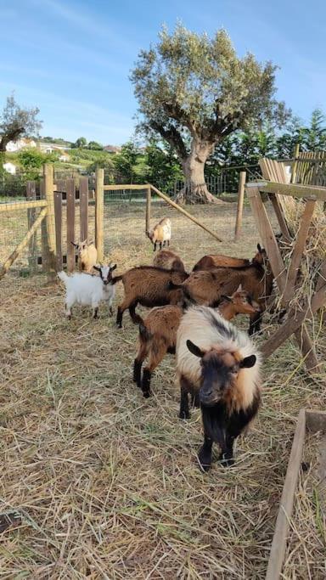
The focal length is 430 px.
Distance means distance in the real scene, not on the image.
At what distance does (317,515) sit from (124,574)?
3.93ft

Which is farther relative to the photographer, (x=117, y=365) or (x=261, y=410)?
(x=117, y=365)

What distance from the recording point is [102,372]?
14.7 feet

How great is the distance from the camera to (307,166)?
8211 millimetres

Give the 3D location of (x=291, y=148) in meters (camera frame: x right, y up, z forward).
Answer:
(6.90, 7.61, 23.22)

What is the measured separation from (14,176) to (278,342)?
1004 inches

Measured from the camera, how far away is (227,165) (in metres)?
24.8

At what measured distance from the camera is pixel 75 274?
593 centimetres

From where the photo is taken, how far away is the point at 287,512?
2361 millimetres

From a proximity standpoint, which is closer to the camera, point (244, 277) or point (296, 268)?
point (296, 268)

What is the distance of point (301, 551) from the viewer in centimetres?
244

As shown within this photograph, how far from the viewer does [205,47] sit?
66.1 ft

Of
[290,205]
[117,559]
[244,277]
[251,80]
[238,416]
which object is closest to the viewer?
[117,559]

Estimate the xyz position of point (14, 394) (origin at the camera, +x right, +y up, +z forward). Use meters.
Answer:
(-1.38, -0.97, 4.02)

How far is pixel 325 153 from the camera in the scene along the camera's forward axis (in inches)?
320

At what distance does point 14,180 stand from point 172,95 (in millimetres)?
9738

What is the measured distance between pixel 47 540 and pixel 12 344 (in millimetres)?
2949

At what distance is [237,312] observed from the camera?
4820 mm

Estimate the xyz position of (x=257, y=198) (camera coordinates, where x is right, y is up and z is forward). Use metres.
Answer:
(0.87, 0.84, 3.99)

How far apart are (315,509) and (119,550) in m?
1.23

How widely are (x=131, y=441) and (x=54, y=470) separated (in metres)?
0.62

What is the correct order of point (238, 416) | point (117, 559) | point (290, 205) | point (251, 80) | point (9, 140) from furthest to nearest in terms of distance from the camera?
point (9, 140), point (251, 80), point (290, 205), point (238, 416), point (117, 559)

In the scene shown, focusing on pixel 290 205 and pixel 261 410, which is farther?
pixel 290 205
